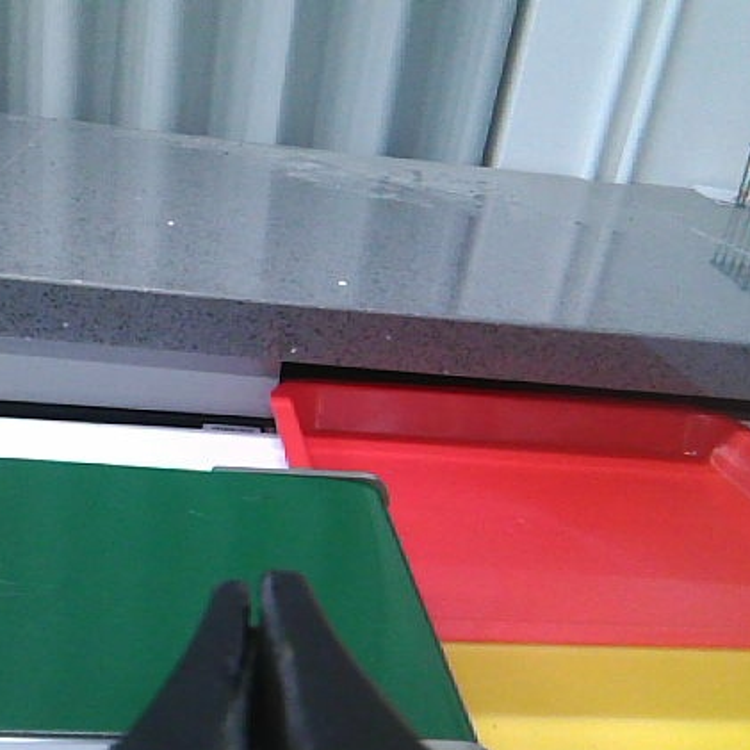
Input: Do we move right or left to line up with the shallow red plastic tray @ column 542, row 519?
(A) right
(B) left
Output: A
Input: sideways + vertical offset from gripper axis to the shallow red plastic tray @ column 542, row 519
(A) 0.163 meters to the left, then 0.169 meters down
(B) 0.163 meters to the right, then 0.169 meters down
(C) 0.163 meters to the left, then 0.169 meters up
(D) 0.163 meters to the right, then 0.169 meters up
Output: B
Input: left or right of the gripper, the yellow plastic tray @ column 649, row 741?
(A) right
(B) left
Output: A
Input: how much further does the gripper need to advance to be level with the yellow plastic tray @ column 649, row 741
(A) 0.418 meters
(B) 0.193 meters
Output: B
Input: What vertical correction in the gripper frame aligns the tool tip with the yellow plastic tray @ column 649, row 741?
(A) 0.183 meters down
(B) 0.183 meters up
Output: A
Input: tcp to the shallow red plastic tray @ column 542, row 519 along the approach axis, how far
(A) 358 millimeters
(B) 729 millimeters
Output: A
